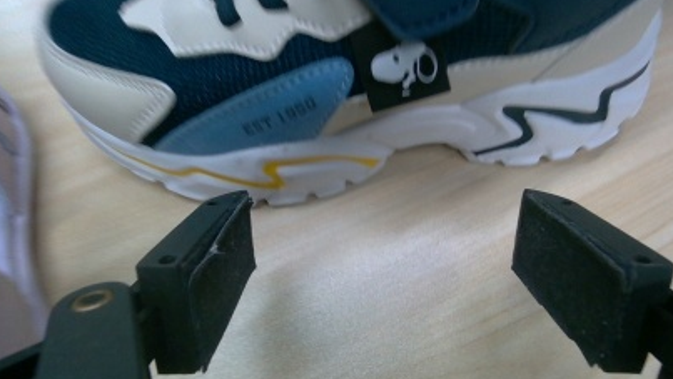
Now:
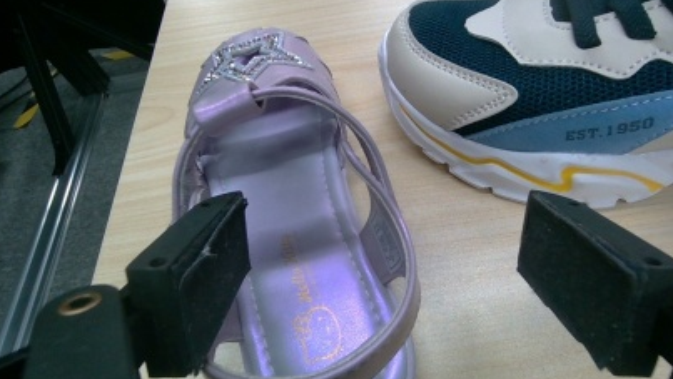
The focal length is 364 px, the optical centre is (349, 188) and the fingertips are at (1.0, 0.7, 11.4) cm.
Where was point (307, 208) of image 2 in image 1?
out of view
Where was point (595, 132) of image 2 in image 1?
[269, 122]
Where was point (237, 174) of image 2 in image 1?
out of view
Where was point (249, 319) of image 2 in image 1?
out of view
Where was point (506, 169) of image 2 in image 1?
[211, 176]
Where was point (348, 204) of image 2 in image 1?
[12, 262]
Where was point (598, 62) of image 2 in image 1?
[245, 41]
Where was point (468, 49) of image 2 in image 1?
[120, 45]
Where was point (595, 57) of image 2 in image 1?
[241, 35]
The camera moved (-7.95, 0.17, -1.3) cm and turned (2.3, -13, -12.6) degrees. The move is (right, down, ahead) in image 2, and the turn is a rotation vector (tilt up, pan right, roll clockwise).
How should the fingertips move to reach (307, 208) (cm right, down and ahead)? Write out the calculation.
Same point in image 1: out of view, so can't triangulate
Estimated depth ≈ 14.2 cm
Right of the camera = (x − centre x) × depth ÷ focal length = (307 − 349) × 14.2 ÷ 364 = -1.6 cm
Down from the camera = (y − centre y) × depth ÷ focal length = (208 − 188) × 14.2 ÷ 364 = 0.8 cm
From the fingertips = (right, down, depth) − fingertips = (-1.6, 0.8, 14.2) − (1.0, 0.7, 11.4) = (-2.6, 0.1, 2.8) cm
Between the fingers? no
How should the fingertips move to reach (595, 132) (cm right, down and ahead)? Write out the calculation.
Same point in image 1: (269, 122)
Lens distortion: small
With the camera's turn undone = (269, 122) rotated by (-2.3, 13, 12.6) degrees = (367, 132)
Parallax in x = 367 − 595 = -228 px
Pixels from centre = 367 − 349 = 18 px
Depth = (focal length × move right − pixels from centre × move ahead) ÷ parallax = (364 × (-7.95) − 18 × (-1.3)) ÷ (-228) = (-2893.8 − (-23.4)) ÷ (-228) = -2870.4 ÷ (-228) = 12.6 cm
Right of the camera = (x − centre x) × depth ÷ focal length = (595 − 349) × 12.6 ÷ 364 = 8.5 cm
Down from the camera = (y − centre y) × depth ÷ focal length = (132 − 188) × 12.6 ÷ 364 = -1.9 cm
From the fingertips = (right, down, depth) − fingertips = (8.5, -1.9, 12.6) − (1.0, 0.7, 11.4) = (7.5, -2.6, 1.2) cm
Between the fingers? no
